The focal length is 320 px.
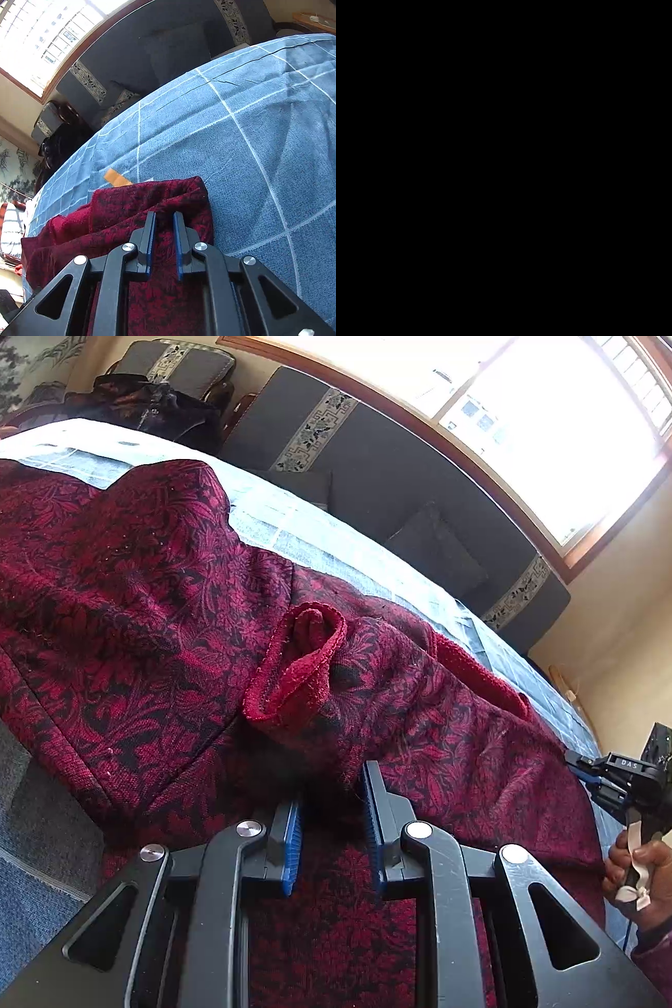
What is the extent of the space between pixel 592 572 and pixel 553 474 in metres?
0.541

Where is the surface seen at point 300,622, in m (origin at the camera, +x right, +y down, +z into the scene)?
(-0.014, -0.021, 0.131)

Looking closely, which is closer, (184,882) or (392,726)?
(184,882)

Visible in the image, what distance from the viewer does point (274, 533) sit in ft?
0.853

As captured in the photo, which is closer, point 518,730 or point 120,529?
point 120,529

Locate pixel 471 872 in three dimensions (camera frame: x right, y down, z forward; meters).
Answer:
(0.034, 0.049, 0.062)

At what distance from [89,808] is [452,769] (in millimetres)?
162

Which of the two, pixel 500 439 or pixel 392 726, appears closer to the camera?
pixel 392 726

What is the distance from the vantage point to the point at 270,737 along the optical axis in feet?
0.334

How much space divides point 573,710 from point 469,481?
851mm

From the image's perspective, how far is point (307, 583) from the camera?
19.0 cm

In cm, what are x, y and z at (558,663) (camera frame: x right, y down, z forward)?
(133.3, -6.3, 156.7)

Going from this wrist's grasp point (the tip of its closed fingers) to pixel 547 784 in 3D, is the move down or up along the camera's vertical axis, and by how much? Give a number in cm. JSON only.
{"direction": "down", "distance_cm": 5.3}

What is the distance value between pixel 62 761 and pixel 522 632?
1500 mm

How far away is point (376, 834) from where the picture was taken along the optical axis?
76 mm

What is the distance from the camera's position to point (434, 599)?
0.388 metres

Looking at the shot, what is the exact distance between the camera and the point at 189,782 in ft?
0.277

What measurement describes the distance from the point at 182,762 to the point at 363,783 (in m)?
0.061

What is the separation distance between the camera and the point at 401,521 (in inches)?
40.48

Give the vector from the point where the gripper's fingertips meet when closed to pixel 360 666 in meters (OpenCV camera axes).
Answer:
(0.013, -0.043, 0.003)

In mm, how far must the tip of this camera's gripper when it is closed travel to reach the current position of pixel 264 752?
37

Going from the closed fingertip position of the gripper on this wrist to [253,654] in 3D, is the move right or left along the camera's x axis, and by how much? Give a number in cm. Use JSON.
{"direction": "left", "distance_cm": 3.0}

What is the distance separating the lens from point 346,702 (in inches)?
4.61

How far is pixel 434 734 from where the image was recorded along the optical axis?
0.163 metres

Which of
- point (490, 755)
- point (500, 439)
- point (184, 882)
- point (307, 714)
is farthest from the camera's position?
point (500, 439)

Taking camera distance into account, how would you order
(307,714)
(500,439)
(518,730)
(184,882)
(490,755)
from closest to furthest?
(184,882), (307,714), (490,755), (518,730), (500,439)

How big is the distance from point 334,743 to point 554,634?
1.830 meters
